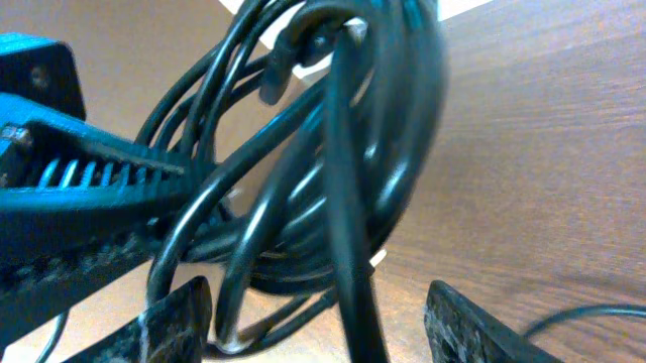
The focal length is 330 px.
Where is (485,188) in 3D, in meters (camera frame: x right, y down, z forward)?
(0.156, 0.007, 0.308)

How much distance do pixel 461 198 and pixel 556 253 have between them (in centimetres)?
9.8

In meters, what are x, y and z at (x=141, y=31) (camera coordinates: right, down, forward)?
(-0.365, -0.304, 0.664)

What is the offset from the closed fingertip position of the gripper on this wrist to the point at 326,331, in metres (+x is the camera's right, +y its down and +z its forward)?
(0.007, 0.125, 0.250)

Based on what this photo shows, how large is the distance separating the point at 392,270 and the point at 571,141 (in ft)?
0.641

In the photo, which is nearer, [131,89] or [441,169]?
[441,169]

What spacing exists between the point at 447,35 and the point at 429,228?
0.349 m

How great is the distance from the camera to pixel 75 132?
10.9 centimetres

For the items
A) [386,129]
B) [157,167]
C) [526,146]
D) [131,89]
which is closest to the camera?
[386,129]

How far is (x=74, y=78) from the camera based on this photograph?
0.167m

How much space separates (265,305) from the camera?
0.446 m

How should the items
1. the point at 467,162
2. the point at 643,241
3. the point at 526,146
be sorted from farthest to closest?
the point at 467,162, the point at 526,146, the point at 643,241

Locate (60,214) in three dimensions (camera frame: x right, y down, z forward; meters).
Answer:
(-0.070, 0.009, 0.087)

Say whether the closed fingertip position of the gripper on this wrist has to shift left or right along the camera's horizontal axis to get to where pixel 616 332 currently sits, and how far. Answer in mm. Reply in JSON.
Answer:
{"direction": "right", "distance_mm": 173}

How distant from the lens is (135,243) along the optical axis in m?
0.105

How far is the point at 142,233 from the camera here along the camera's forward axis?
106 mm

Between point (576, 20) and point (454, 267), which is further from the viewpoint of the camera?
point (576, 20)

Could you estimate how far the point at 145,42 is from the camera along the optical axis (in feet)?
2.196

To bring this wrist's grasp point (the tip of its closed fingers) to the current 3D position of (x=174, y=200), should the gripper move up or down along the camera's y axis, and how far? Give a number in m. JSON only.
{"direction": "up", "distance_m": 0.028}

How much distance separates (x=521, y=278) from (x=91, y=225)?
26.8 centimetres

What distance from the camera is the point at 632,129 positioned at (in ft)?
0.808

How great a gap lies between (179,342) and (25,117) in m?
0.088

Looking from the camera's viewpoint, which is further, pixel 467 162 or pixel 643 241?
pixel 467 162

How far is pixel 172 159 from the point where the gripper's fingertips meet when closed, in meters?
0.074

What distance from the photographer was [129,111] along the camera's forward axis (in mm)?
658

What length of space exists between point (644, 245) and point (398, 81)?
0.233 metres

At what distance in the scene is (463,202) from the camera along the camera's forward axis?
31.7 centimetres
